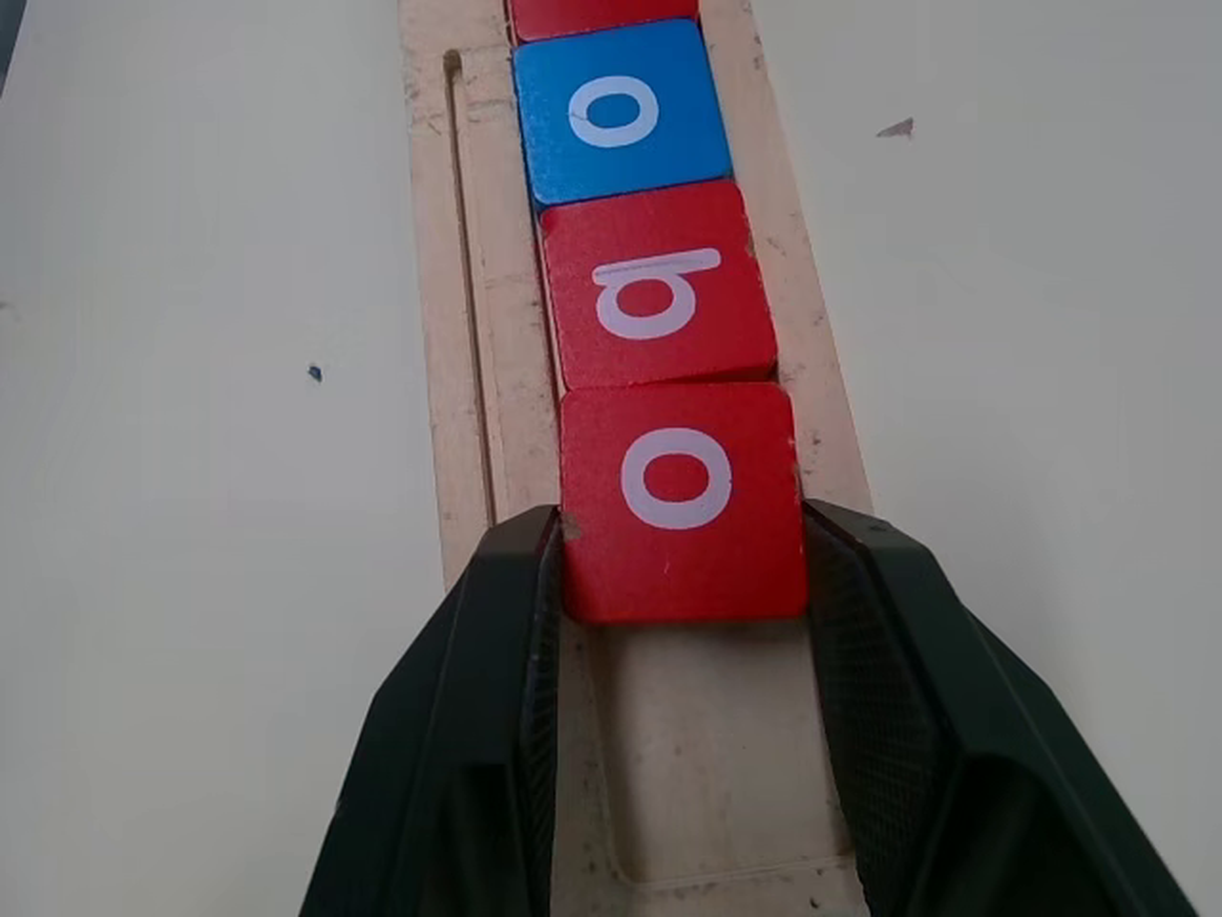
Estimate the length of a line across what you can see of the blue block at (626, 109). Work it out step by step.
Physical span ≈ 2.9 cm
Edge pixels: (524, 127), (715, 95)
Apparent span = sqrt((715 - 524)^2 + (127 - 95)^2) = 194 px
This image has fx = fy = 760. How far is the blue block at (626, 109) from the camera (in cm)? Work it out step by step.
Depth = focal length * physical span / apparent span = 760 * 2.9 / 194 = 11.4 cm
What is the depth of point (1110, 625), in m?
0.104
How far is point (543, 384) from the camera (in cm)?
10.8
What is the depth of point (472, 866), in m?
0.063
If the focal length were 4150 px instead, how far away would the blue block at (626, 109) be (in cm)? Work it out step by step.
Depth = focal length * physical span / apparent span = 4150 * 2.9 / 194 = 62.0 cm
